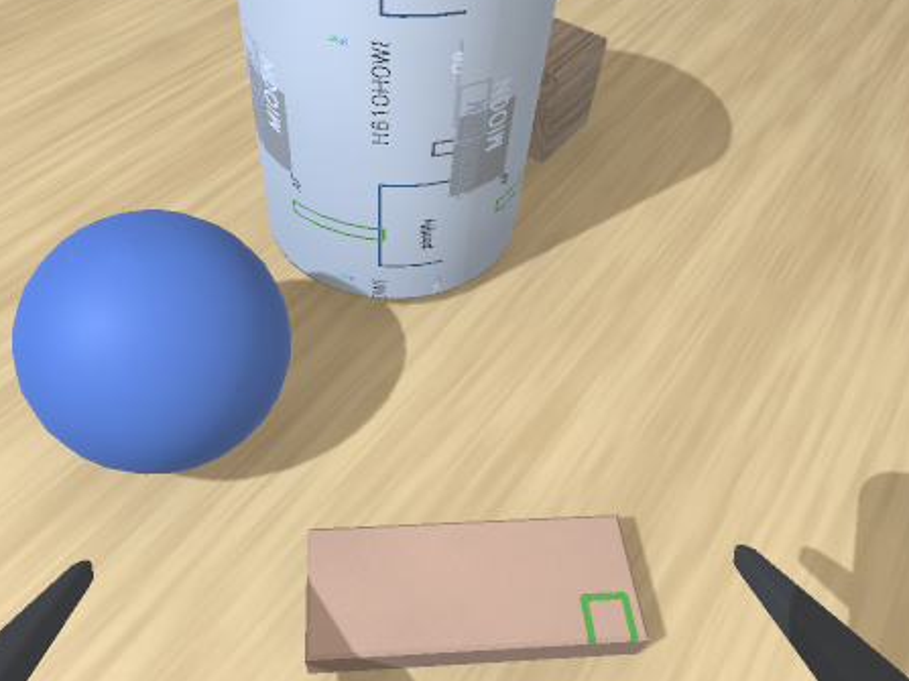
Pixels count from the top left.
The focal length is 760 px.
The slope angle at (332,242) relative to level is 90°.
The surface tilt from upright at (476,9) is 0°.
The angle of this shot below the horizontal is 51°.
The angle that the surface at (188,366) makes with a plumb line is 38°.
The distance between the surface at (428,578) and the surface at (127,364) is 72 mm.
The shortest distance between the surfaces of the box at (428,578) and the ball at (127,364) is 23 mm.
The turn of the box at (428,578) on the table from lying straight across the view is 6°.
